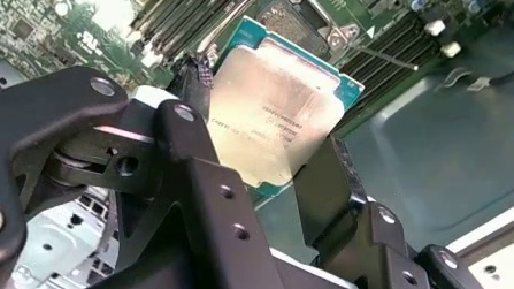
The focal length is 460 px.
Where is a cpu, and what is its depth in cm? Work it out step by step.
Location: (275, 107)
Opposite edges: (214, 77), (320, 144)
Size in the image = sqrt((320 - 214)**2 + (144 - 77)**2) = 125 px
Actual size ~ 4.3 cm
Depth = focal length * actual size / size in the image = 460 * 4.3 / 125 = 15.8 cm
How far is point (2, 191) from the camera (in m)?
0.070
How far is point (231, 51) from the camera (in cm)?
13.7
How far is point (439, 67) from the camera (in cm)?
32.2
